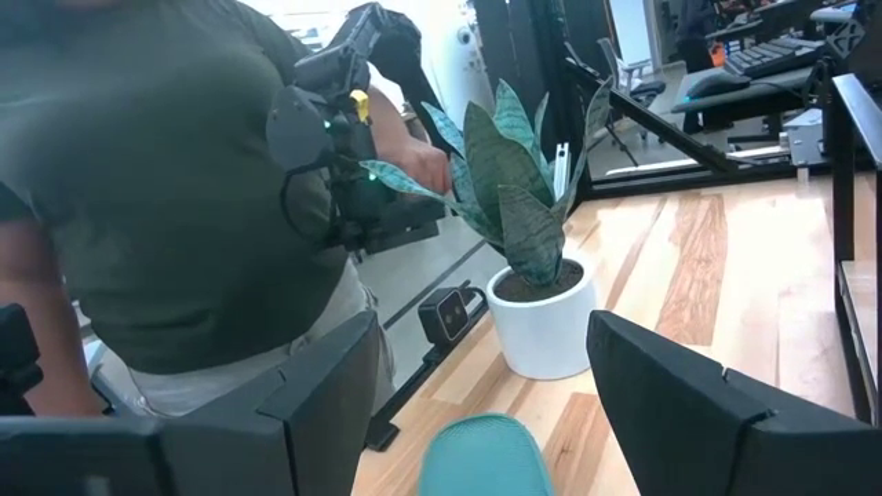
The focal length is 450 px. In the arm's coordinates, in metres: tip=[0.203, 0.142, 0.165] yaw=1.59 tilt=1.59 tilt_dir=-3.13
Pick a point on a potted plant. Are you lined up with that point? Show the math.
Potted plant: pixel (510, 205)
Spot straight below the gripper: below the picture
Gap right in the picture ~ 0.031 m
Gap up in the picture ~ 0.215 m
Picture right, in the arm's axes = (cos(yaw), sin(yaw)) = (cos(1.59), sin(1.59)) = (-0.019, 1.000)
Picture up, in the arm's axes = (-sin(yaw), cos(yaw)) = (-1.000, -0.019)
Move = gap right * picture right + gap up * picture up = 0.031 * (-0.019, 1.000) + 0.215 * (-1.000, -0.019) = (-0.216, 0.027) m
Target = tip + move = (0.203, 0.142) + (-0.216, 0.027) = (-0.013, 0.169) m
Length of the move = sqrt((-0.216)**2 + 0.027**2) = 0.218 m
Lined up (within 0.02 m)? 0.218 >= 0.02, so no
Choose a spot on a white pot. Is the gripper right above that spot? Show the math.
White pot: pixel (540, 325)
Spot straight below the gripper: below the picture
Gap right in the picture ~ 0.035 m
Gap up in the picture ~ 0.222 m
Picture right, in the arm's axes = (cos(yaw), sin(yaw)) = (cos(1.59), sin(1.59)) = (-0.019, 1.000)
Picture up, in the arm's axes = (-sin(yaw), cos(yaw)) = (-1.000, -0.019)
Move = gap right * picture right + gap up * picture up = 0.035 * (-0.019, 1.000) + 0.222 * (-1.000, -0.019) = (-0.223, 0.031) m
Target = tip + move = (0.203, 0.142) + (-0.223, 0.031) = (-0.020, 0.173) m
Length of the move = sqrt((-0.223)**2 + 0.031**2) = 0.225 m
Lined up (within 0.02 m)? 0.225 >= 0.02, so no
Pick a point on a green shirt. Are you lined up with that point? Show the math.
Green shirt: pixel (139, 170)
Spot straight below the gripper: below the picture
Gap right in the picture ~ -0.276 m
Gap up in the picture ~ 0.304 m
Picture right, in the arm's axes = (cos(yaw), sin(yaw)) = (cos(1.59), sin(1.59)) = (-0.019, 1.000)
Picture up, in the arm's axes = (-sin(yaw), cos(yaw)) = (-1.000, -0.019)
Move = gap right * picture right + gap up * picture up = -0.276 * (-0.019, 1.000) + 0.304 * (-1.000, -0.019) = (-0.299, -0.282) m
Target = tip + move = (0.203, 0.142) + (-0.299, -0.282) = (-0.096, -0.140) m
Length of the move = sqrt((-0.299)**2 + (-0.282)**2) = 0.411 m
Lined up (within 0.02 m)? 0.411 >= 0.02, so no
